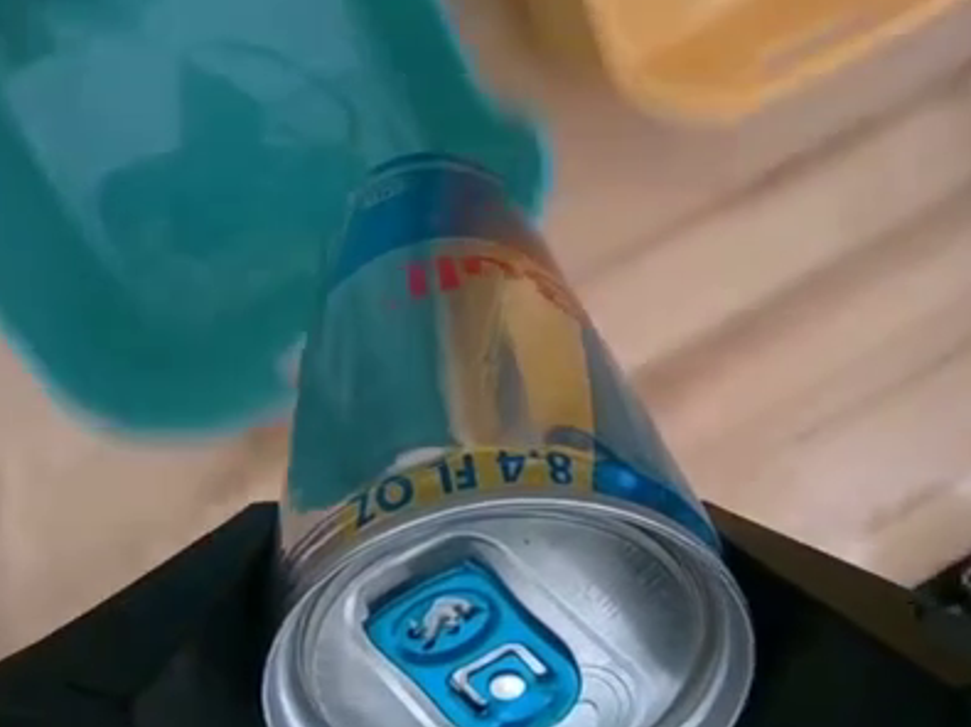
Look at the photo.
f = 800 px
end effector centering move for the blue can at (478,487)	Left 4 millimeters, up 22 millimeters
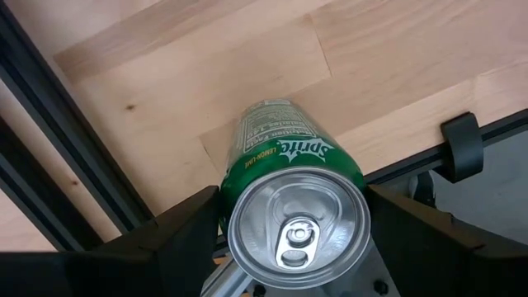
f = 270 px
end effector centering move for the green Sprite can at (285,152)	Left 3 millimeters, up 22 millimeters
